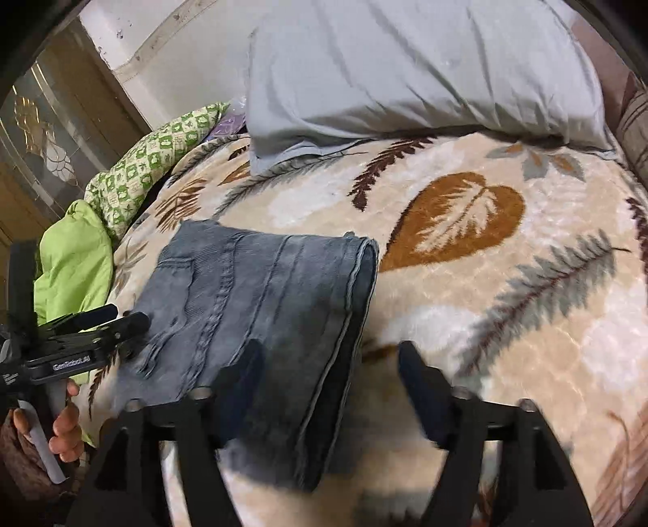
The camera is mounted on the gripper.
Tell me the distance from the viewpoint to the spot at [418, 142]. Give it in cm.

28.8 centimetres, roughly.

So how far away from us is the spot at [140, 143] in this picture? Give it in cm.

45.7 centimetres from the camera.

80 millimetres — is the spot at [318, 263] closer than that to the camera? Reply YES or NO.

NO

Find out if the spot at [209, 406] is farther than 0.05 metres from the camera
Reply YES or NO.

YES

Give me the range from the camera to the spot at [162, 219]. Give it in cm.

41.4 centimetres or so.

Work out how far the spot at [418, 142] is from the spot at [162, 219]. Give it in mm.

Approximately 482 millimetres.

